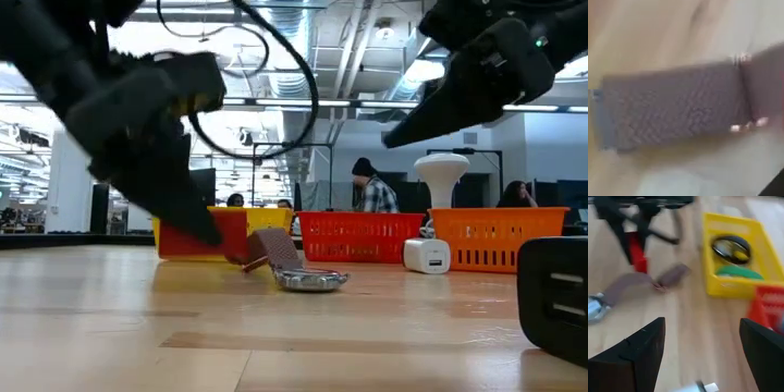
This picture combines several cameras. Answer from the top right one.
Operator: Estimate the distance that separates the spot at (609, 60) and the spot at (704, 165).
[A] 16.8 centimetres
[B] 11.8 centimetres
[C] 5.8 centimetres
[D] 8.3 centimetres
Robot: C
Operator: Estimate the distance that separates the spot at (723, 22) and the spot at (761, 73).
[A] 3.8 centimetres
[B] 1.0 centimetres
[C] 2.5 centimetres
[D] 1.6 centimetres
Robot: A
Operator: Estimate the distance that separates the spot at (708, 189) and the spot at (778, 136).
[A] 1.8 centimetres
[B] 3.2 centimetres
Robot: B
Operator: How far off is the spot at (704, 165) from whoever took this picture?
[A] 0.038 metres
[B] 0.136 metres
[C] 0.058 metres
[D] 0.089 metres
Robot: B
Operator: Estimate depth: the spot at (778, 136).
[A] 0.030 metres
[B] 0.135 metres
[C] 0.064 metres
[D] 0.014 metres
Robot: B
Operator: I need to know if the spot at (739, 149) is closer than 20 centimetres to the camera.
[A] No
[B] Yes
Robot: B
